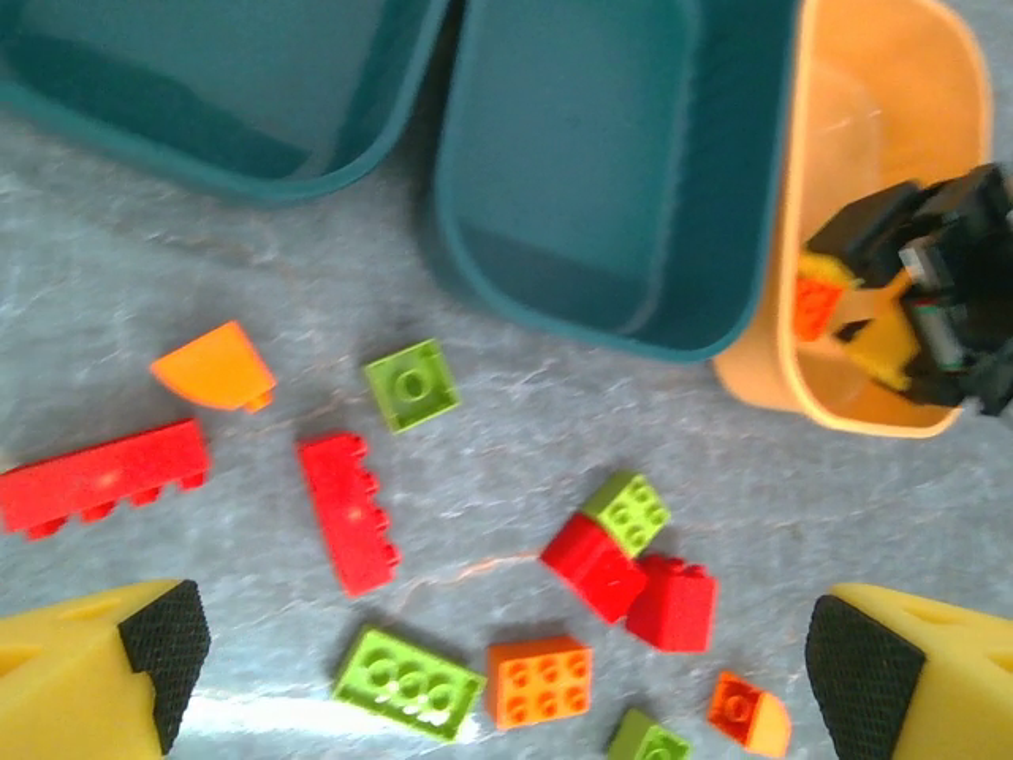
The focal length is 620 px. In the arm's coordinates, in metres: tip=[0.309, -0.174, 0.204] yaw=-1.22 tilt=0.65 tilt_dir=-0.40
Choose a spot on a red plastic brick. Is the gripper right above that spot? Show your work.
Red plastic brick: at (353, 523)
Going straight down, the gripper lands at: (317, 477)
Gap right in the image ≈ 0.014 m
Gap up in the image ≈ -0.019 m
Image right, in the arm's axes = (cos(yaw), sin(yaw)) = (cos(-1.22), sin(-1.22)) = (0.344, -0.939)
Image up, in the arm's axes = (-sin(yaw), cos(yaw)) = (0.939, 0.344)
Move = gap right × image right + gap up × image up = 0.014 × (0.344, -0.939) + (-0.019) × (0.939, 0.344) = (-0.013, -0.020) m
New position = tip + move = (0.309, -0.174) + (-0.013, -0.020) = (0.296, -0.194) m
Length of the move = √((-0.013)² + (-0.020)²) = 0.024 m
Lined up (within 0.02 m)? 0.024 ≥ 0.02, so no
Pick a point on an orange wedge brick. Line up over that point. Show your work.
Orange wedge brick: at (216, 371)
Going straight down, the gripper lands at: (317, 477)
Gap right in the image ≈ -0.035 m
Gap up in the image ≈ 0.042 m
Image right, in the arm's axes = (cos(yaw), sin(yaw)) = (cos(-1.22), sin(-1.22)) = (0.344, -0.939)
Image up, in the arm's axes = (-sin(yaw), cos(yaw)) = (0.939, 0.344)
Move = gap right × image right + gap up × image up = -0.035 × (0.344, -0.939) + 0.042 × (0.939, 0.344) = (0.027, 0.047) m
New position = tip + move = (0.309, -0.174) + (0.027, 0.047) = (0.336, -0.127) m
Length of the move = √(0.027² + 0.047²) = 0.054 m
Already lined up (within 0.02 m)? 0.054 ≥ 0.02, so no
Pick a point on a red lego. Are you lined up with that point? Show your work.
Red lego: at (581, 554)
Going straight down, the gripper lands at: (317, 477)
Gap right in the image ≈ 0.130 m
Gap up in the image ≈ -0.051 m
Image right, in the arm's axes = (cos(yaw), sin(yaw)) = (cos(-1.22), sin(-1.22)) = (0.344, -0.939)
Image up, in the arm's axes = (-sin(yaw), cos(yaw)) = (0.939, 0.344)
Move = gap right × image right + gap up × image up = 0.130 × (0.344, -0.939) + (-0.051) × (0.939, 0.344) = (-0.003, -0.140) m
New position = tip + move = (0.309, -0.174) + (-0.003, -0.140) = (0.306, -0.314) m
Length of the move = √((-0.003)² + (-0.140)²) = 0.140 m
Lined up (within 0.02 m)? 0.140 ≥ 0.02, so no
